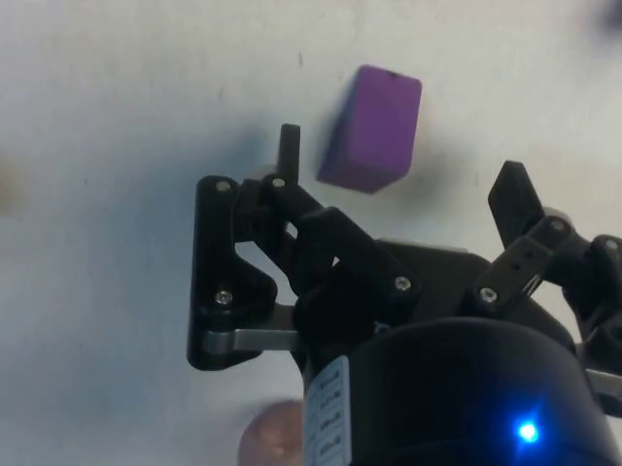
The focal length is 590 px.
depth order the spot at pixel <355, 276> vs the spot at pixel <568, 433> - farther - the spot at pixel <355, 276>
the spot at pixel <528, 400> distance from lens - 10.7 cm
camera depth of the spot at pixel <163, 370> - 34.2 cm
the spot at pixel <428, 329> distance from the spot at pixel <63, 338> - 25.6 cm
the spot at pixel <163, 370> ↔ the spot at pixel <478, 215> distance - 19.6 cm
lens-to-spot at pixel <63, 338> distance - 31.9 cm
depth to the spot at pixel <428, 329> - 11.9 cm
